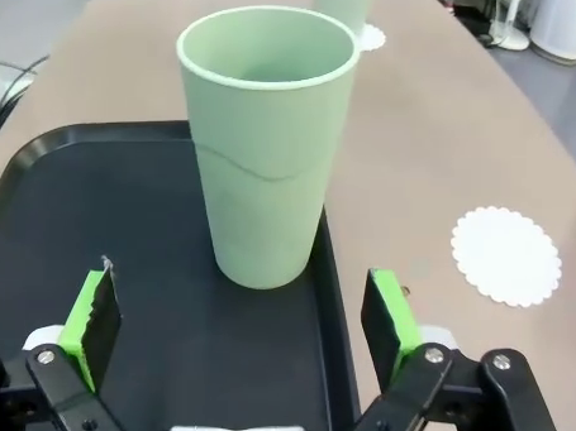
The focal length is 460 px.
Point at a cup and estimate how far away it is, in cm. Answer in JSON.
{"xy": [243, 54], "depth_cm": 25.3}
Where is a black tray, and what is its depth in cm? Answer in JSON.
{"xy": [212, 353], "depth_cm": 25.5}
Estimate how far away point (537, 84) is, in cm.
218.0
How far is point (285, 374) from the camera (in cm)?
24.2
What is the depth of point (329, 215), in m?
0.34
